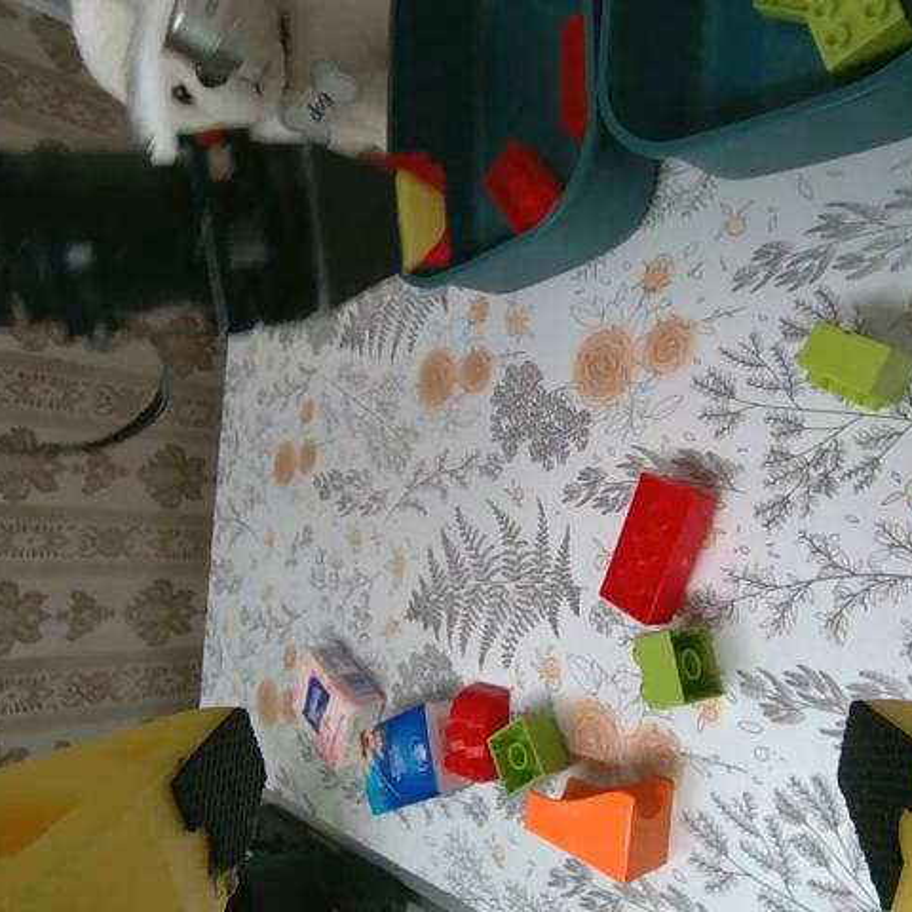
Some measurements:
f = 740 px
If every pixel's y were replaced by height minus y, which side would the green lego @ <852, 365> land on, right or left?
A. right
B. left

A.

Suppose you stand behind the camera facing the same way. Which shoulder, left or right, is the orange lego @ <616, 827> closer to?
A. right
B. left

A.

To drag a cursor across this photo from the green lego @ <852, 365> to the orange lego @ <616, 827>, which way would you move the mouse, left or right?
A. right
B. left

B.

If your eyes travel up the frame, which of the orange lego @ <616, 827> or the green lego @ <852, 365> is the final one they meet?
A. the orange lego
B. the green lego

B.

